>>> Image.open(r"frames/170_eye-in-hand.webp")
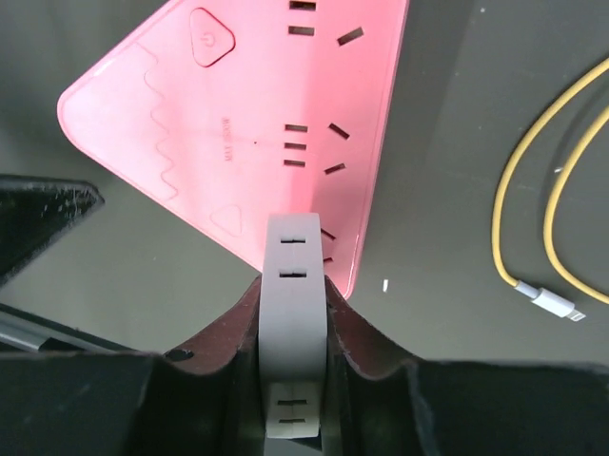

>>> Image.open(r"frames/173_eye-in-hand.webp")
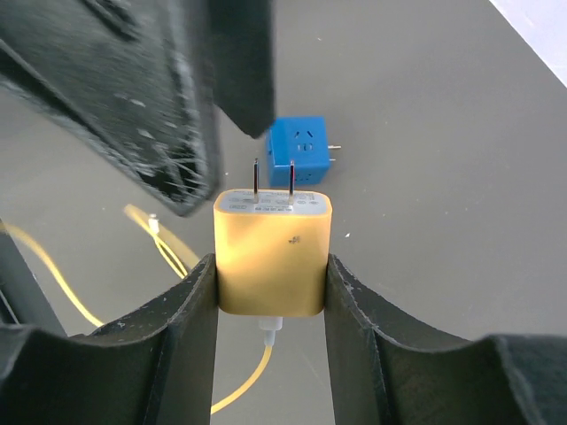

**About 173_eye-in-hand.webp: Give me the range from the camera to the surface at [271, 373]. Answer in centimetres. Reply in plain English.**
Depth: 35.6 centimetres.

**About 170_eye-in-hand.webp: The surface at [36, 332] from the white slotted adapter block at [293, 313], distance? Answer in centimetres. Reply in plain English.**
They're about 30.7 centimetres apart.

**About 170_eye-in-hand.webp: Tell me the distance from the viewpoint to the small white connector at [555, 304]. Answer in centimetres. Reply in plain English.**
16.3 centimetres or so.

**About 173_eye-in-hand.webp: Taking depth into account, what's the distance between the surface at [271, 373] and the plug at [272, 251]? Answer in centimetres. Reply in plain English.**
That's roughly 27.8 centimetres.

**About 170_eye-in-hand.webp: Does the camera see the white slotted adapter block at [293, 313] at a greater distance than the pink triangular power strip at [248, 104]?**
no

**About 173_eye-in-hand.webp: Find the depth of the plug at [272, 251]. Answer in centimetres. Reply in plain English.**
The depth is 12.1 centimetres.

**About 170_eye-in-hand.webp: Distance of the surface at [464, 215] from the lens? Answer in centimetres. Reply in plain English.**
16.2 centimetres, roughly.

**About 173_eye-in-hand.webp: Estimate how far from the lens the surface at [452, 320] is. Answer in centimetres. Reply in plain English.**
The surface at [452, 320] sits about 39.2 centimetres away.

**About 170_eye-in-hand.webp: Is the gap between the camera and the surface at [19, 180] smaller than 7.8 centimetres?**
no

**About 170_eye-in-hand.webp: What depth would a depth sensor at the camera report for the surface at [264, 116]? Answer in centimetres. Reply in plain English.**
Maybe 12.4 centimetres.

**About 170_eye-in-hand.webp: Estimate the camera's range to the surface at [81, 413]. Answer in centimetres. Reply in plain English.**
3.1 centimetres or so.

